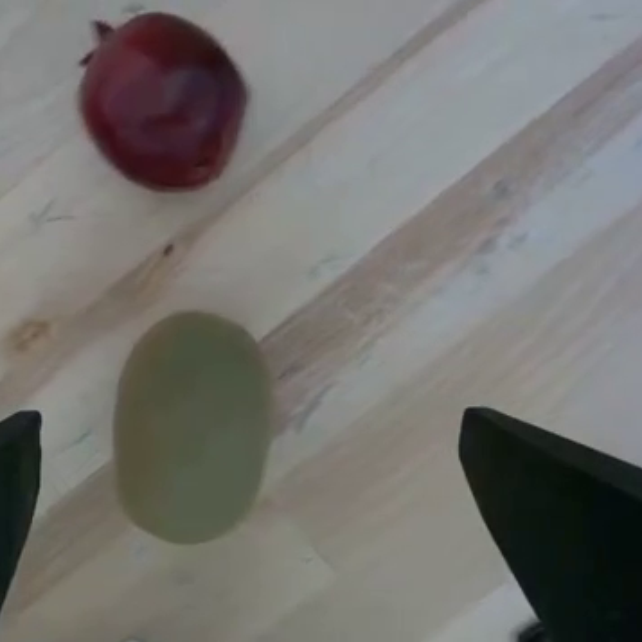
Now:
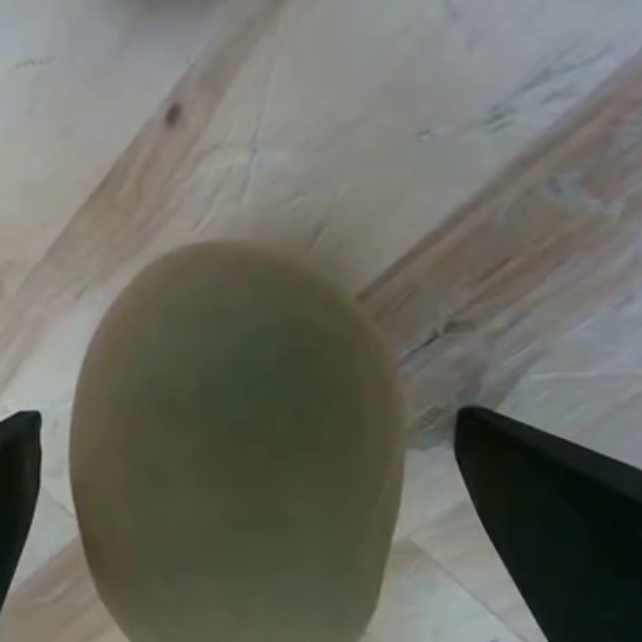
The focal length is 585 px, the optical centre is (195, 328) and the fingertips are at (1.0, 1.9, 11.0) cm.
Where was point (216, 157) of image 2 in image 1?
[187, 273]
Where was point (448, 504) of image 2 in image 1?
[284, 471]
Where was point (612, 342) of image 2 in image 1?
[357, 382]
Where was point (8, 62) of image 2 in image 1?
[87, 210]
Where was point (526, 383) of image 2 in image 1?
[324, 401]
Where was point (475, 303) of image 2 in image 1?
[303, 357]
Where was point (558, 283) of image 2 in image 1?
[336, 351]
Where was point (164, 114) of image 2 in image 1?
[164, 248]
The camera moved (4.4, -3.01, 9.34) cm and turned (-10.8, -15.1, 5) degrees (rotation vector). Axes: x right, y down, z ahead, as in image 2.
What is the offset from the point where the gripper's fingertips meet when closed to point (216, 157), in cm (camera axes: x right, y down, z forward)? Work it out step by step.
Same point in image 1: (187, 273)
Lens distortion: small
Without the rotation = (187, 273) rotated by (10.8, 15.1, -5) degrees = (337, 148)
Parallax in x = 337 - 216 = 121 px
Pixels from centre = 337 - 195 = 142 px
Depth = (focal length * move right - pixels from centre * move ahead) / parallax = (585 * 4.4 - 142 * 9.34) / 121 = (2574 - 1326.28) / 121 = 1247.72 / 121 = 10.3 cm
Right of the camera = (x - centre x) * depth / focal length = (216 - 195) * 10.3 / 585 = 0.4 cm
Down from the camera = (y - centre y) * depth / focal length = (157 - 328) * 10.3 / 585 = -3.0 cm
From the fingertips = (right, down, depth) - fingertips = (0.4, -3.0, 10.3) - (1.0, 1.9, 11.0) = (-0.6, -4.9, -0.7) cm
Is that point where the fingertips would close? no
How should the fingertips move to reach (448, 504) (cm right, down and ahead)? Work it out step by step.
Same point in image 1: (284, 471)
Lens distortion: small
Without the rotation = (284, 471) rotated by (10.8, 15.1, -5) degrees = (456, 349)
Parallax in y = 349 - 504 = -155 px
Pixels from centre = 349 - 328 = 21 px
Depth = (focal length * move down - pixels from centre * move ahead) / parallax = (585 * (-3.01) - 21 * 9.34) / (-155) = (-1760.85 - 196.14) / (-155) = -1956.99 / (-155) = 12.6 cm
Right of the camera = (x - centre x) * depth / focal length = (448 - 195) * 12.6 / 585 = 5.4 cm
Down from the camera = (y - centre y) * depth / focal length = (504 - 328) * 12.6 / 585 = 3.8 cm
From the fingertips = (right, down, depth) - fingertips = (5.4, 3.8, 12.6) - (1.0, 1.9, 11.0) = (4.4, 1.9, 1.6) cm
Is that point where the fingertips would close? no
